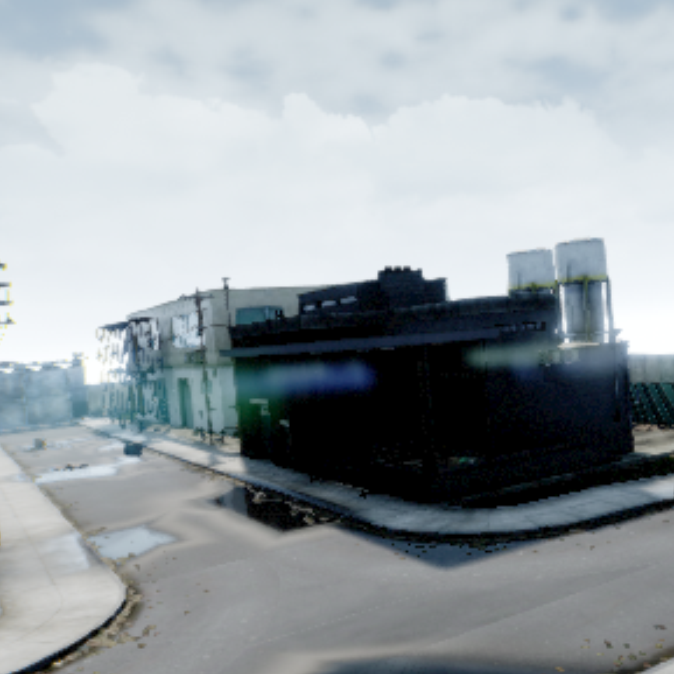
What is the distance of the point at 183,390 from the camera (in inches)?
2411

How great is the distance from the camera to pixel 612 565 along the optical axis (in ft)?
57.7

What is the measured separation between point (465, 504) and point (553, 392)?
6878 mm

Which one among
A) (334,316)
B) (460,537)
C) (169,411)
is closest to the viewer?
(460,537)

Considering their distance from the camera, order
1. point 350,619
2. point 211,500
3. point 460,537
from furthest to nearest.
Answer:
point 211,500 → point 460,537 → point 350,619

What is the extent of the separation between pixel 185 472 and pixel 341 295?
40.4 feet

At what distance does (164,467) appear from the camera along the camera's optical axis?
1648 inches

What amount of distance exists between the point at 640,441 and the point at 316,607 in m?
22.2

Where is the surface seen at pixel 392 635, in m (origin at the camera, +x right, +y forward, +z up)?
(1.19, 15.00, -6.16)

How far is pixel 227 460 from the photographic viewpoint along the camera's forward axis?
4079cm

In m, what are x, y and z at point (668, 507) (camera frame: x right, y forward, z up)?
(10.53, 22.38, -5.47)

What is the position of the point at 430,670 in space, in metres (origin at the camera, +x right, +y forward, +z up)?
(1.72, 13.20, -6.10)

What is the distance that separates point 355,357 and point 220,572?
453 inches

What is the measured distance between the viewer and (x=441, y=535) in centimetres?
2165

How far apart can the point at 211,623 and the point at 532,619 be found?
7.17 m

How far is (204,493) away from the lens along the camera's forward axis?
33024 millimetres

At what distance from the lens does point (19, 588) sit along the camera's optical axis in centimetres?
2081

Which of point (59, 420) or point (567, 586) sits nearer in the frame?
point (567, 586)

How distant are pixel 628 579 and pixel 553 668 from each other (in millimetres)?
4878

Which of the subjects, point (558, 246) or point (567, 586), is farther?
point (558, 246)

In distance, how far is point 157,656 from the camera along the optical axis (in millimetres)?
15475

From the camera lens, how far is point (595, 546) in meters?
19.2

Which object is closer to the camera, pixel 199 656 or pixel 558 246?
pixel 199 656
